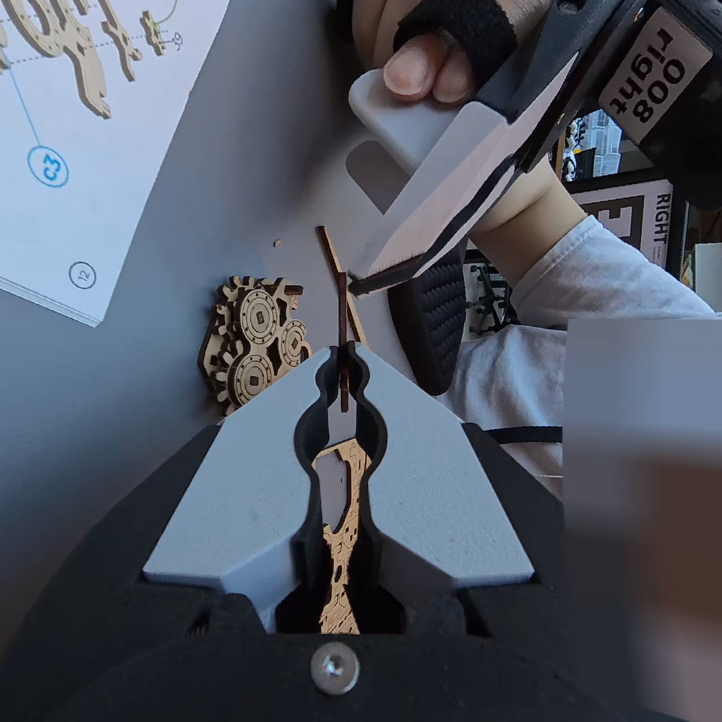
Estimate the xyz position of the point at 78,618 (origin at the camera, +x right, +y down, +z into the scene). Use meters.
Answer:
(-0.041, 0.038, 0.056)

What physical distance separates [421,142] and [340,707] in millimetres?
151

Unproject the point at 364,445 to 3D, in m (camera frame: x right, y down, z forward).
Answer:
(0.001, 0.023, 0.108)

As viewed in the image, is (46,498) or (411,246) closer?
(46,498)

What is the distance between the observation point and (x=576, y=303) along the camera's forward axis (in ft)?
1.366

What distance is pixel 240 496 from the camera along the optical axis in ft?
0.249

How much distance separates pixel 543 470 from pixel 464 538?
1.197ft

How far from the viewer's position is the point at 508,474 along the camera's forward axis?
0.269 feet

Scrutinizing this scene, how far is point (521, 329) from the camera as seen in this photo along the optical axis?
44.8cm

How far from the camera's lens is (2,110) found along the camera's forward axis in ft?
0.272

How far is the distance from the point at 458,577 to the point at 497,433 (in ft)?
1.144

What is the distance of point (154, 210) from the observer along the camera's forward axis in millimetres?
116

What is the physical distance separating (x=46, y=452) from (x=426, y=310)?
0.812 ft

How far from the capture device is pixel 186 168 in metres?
0.125

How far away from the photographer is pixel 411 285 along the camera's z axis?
0.909 ft

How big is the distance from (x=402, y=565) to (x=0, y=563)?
8.9 centimetres

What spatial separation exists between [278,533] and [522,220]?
43.1 cm

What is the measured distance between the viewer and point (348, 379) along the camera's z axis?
0.133 meters

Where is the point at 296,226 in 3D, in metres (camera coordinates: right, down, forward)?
(-0.028, -0.057, 0.179)
